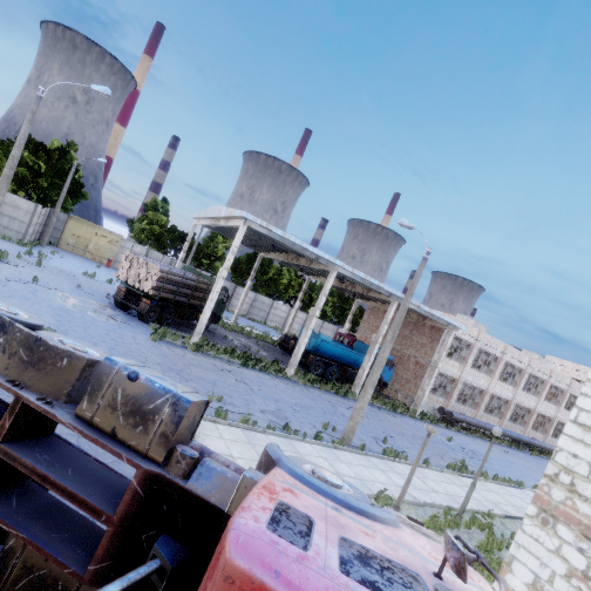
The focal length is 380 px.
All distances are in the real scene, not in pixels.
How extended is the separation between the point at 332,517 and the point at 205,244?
50.1 metres

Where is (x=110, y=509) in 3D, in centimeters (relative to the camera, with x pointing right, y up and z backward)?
(-221, -256, -430)

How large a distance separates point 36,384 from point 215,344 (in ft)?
63.8

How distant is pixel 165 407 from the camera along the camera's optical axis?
4623 millimetres

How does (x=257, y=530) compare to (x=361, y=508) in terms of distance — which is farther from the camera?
(x=361, y=508)

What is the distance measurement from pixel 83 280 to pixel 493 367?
37.4m

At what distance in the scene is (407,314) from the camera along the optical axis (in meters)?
36.2

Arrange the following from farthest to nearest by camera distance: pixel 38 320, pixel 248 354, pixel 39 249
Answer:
pixel 39 249 → pixel 248 354 → pixel 38 320

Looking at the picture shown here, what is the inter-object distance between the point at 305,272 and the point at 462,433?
20.1m

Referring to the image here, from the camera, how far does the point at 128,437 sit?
459 centimetres

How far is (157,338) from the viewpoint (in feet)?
61.9

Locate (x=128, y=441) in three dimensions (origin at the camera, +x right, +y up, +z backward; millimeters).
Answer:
(-2112, -1847, -4579)

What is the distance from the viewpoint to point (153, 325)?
21.2m

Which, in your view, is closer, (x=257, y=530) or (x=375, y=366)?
(x=257, y=530)

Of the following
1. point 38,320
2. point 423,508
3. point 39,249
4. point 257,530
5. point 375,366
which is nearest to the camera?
point 257,530

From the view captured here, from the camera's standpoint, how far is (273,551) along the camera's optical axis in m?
2.28

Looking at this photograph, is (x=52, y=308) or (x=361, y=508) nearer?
(x=361, y=508)

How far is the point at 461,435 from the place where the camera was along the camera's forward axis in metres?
31.1

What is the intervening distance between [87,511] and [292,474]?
2511 mm

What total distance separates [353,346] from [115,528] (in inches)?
1201

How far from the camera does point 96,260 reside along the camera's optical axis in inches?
1647

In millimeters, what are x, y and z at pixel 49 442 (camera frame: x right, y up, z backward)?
(-3536, -2123, -5163)

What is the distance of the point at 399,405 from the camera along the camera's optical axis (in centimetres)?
3073
